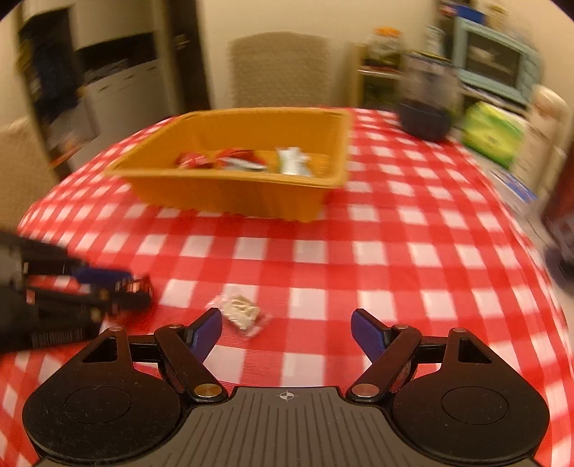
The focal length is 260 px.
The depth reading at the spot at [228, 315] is 0.190 metres.
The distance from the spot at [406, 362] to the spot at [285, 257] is 0.178 metres.
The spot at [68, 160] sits 1.503 metres from the camera.
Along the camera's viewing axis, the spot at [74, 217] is 0.312 metres out.
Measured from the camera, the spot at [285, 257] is 0.241 metres away.
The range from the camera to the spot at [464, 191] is 0.302 metres.
